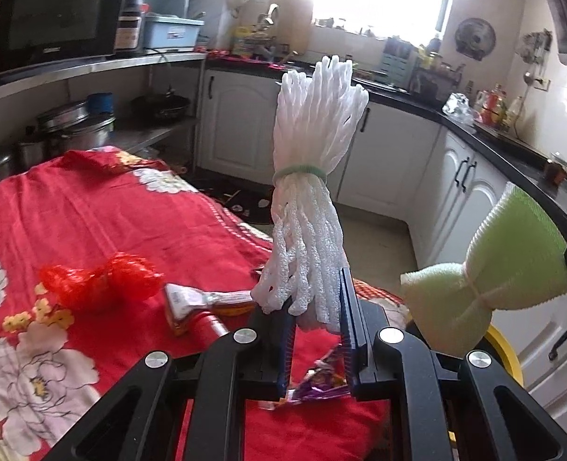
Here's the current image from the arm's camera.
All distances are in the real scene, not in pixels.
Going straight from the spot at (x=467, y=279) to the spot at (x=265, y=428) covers 8.3 inches.
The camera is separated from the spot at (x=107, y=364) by 9.1 inches.
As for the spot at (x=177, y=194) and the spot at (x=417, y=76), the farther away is the spot at (x=417, y=76).
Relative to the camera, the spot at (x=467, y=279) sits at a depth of 6.9 inches.
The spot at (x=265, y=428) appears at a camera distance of 8.5 inches.
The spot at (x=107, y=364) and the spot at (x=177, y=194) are 13.0 inches apart.
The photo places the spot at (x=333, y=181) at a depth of 59.9 inches.
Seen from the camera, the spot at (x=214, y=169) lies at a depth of 64.6 inches.
